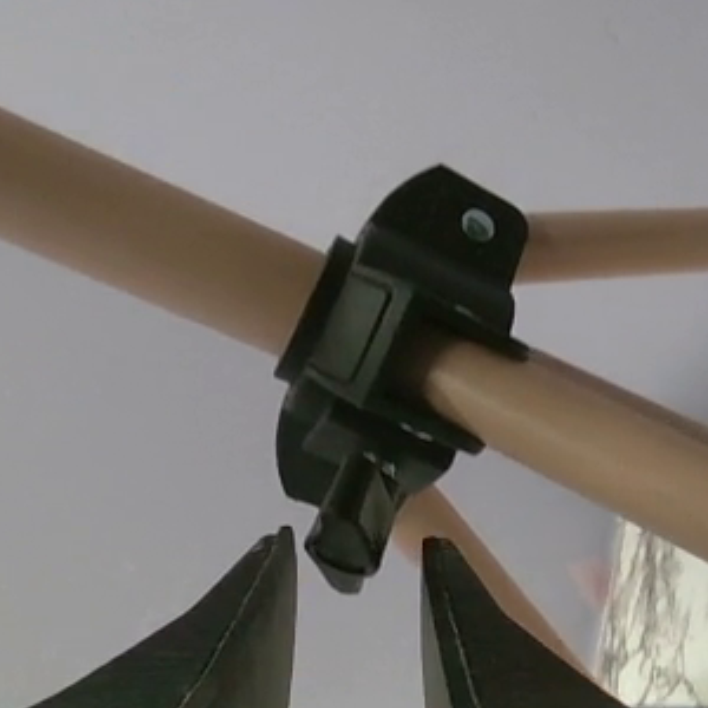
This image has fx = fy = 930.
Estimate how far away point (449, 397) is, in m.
0.128
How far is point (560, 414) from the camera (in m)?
0.125
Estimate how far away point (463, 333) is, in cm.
13.0
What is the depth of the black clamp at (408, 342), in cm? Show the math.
True size ≈ 6.8 cm
Edge pixels: (309, 552), (481, 190)
Size in the image = √((481 - 309)² + (552 - 190)²) = 401 px
Distance from the camera = focal length × true size / size in the image = 930 × 6.8 / 401 = 15.8 cm
